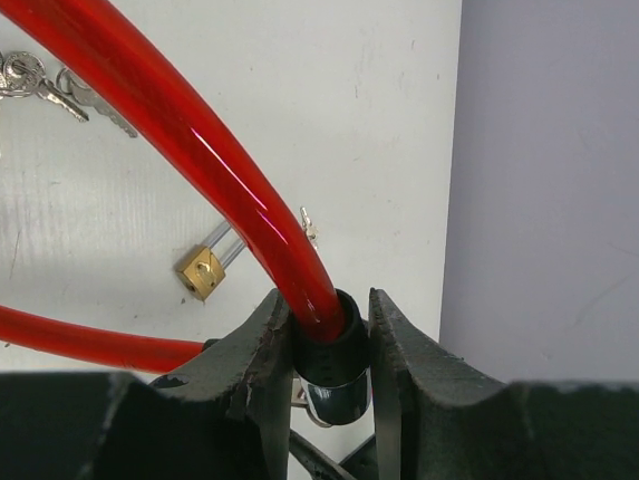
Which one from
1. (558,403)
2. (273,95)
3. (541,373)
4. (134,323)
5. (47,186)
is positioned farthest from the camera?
(541,373)

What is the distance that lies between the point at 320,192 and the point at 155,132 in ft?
1.12

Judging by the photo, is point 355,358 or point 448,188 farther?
point 448,188

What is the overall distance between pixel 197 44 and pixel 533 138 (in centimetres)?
53.9

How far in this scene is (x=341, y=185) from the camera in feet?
1.46

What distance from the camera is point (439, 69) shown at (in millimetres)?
614

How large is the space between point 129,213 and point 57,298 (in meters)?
0.06

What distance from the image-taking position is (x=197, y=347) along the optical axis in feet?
0.51

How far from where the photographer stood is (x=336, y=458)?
0.49 m

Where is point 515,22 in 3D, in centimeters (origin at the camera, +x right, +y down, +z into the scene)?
(29.8, -32.9, 65.1)

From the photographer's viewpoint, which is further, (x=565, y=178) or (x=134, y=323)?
(x=565, y=178)

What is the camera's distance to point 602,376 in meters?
0.62

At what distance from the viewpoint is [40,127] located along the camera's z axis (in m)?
0.22

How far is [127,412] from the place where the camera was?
0.118 ft

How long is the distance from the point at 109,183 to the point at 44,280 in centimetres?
6.3

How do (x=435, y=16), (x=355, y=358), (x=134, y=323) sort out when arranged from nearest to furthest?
(x=355, y=358), (x=134, y=323), (x=435, y=16)

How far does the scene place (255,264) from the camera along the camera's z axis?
0.36 meters

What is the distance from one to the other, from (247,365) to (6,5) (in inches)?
2.69

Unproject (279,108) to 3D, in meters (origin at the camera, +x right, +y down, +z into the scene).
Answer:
(-0.033, -0.108, 0.361)

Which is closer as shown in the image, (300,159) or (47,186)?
(47,186)

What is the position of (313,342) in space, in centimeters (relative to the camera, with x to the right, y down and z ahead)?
(-0.1, 2.7, 11.4)

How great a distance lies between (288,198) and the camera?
38.1 centimetres
